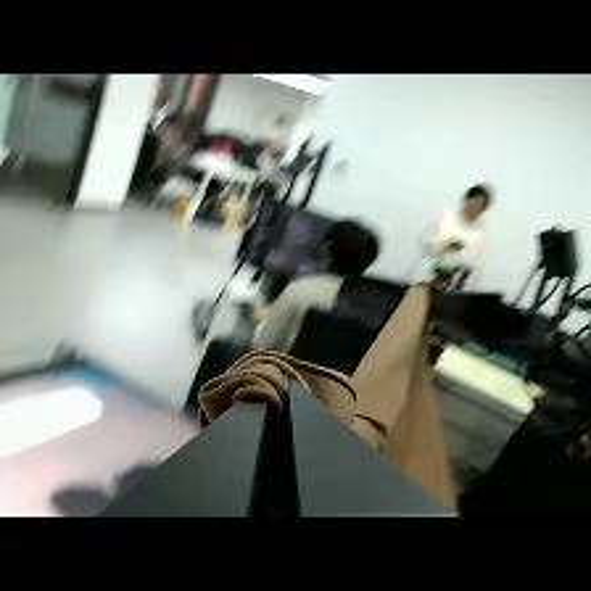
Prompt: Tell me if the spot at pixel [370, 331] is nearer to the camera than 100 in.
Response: Yes.

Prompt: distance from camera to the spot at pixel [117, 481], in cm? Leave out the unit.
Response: 113.3

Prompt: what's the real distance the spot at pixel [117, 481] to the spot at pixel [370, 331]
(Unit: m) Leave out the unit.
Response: 1.032

